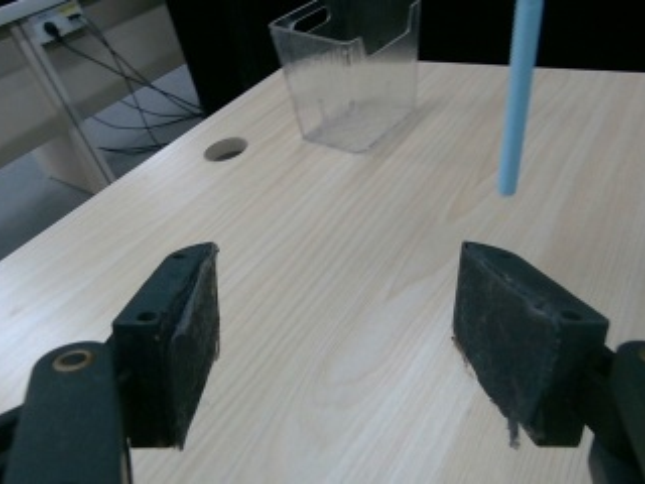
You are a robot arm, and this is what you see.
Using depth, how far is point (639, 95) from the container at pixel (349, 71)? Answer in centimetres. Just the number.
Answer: 27.6
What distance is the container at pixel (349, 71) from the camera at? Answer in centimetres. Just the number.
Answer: 35.6
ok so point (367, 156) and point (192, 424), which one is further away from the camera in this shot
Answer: point (367, 156)
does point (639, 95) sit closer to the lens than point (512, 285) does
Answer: No
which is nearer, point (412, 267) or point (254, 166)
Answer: point (412, 267)
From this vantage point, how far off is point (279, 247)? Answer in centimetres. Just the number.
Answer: 33.5
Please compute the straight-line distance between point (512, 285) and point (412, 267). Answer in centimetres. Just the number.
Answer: 21.8
